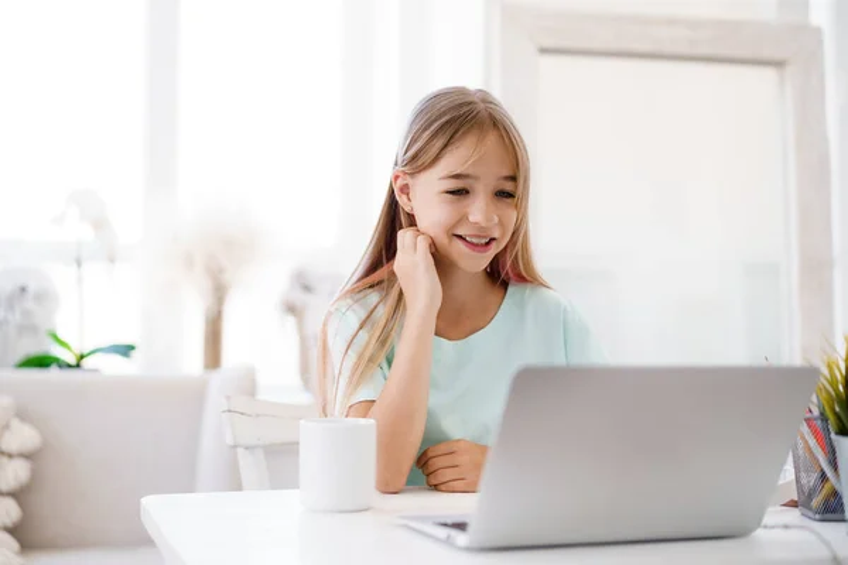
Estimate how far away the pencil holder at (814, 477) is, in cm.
85.9
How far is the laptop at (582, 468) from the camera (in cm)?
66.4
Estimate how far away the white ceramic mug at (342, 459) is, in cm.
86.4
